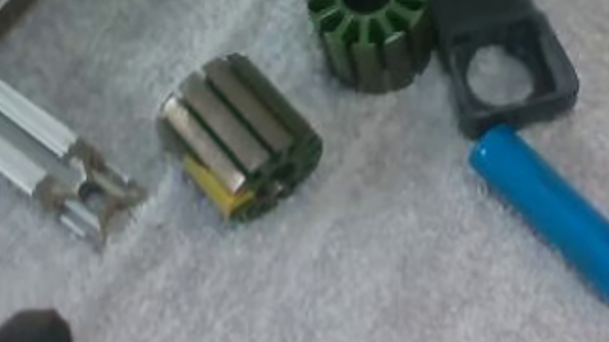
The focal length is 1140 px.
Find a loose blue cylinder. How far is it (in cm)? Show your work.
Pixel: (559, 211)
Edge pixels: (538, 235), (578, 192)
Apparent size = √((578 - 538)² + (235 - 192)²) = 59 px
True size ≈ 1.8 cm
Distance = focal length · true size / apparent size = 1140 · 1.8 / 59 = 34.8 cm
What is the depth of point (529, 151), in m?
0.370
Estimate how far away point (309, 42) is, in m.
0.413
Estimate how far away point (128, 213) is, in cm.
39.2
